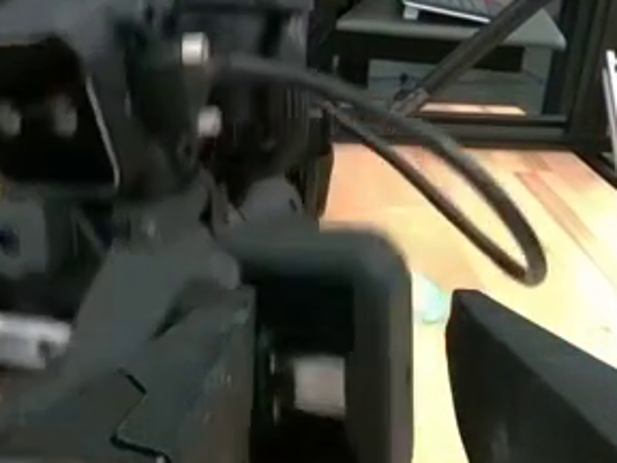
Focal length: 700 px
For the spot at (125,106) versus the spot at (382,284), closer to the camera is the spot at (382,284).
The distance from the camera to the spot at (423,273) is 54.0 cm.
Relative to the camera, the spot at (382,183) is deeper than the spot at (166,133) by 53.5 cm.
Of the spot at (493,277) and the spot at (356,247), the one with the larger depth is the spot at (493,277).
